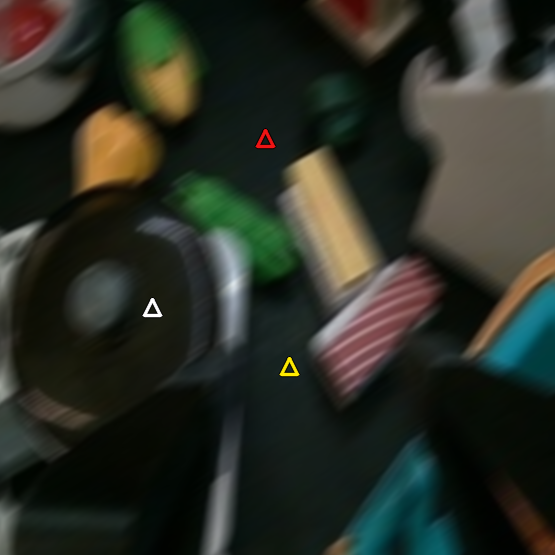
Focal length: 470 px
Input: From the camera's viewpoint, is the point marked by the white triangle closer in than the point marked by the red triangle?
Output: yes
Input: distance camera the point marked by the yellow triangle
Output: 288 mm
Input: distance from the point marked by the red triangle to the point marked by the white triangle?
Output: 155 mm
